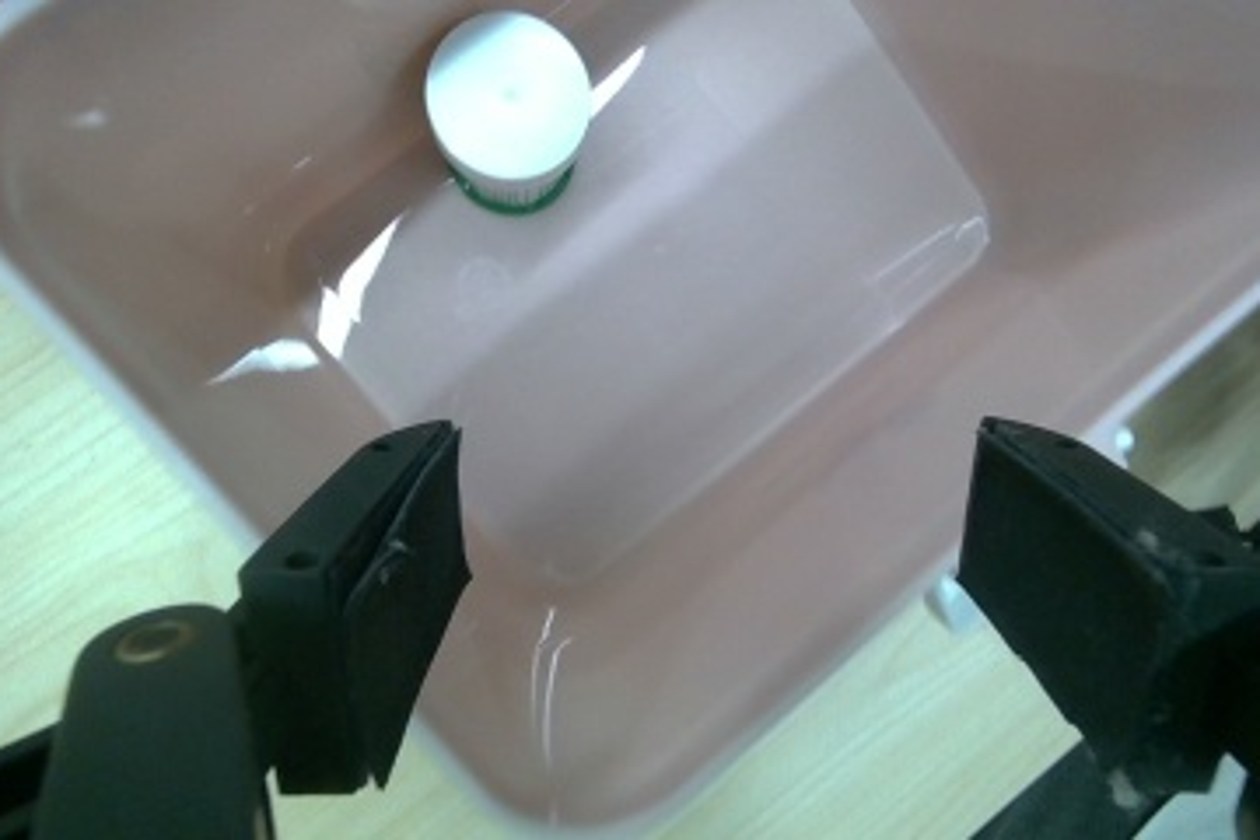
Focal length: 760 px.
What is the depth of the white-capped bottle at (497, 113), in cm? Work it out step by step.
Actual size ≈ 3.8 cm
Endpoints: (428, 113), (589, 113)
Apparent size = 589 − 428 = 161 px
Distance from the camera = focal length × actual size ÷ apparent size = 760 × 3.8 ÷ 161 = 17.9 cm
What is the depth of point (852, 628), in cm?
13.3
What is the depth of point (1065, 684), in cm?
8.2
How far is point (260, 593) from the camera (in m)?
0.066
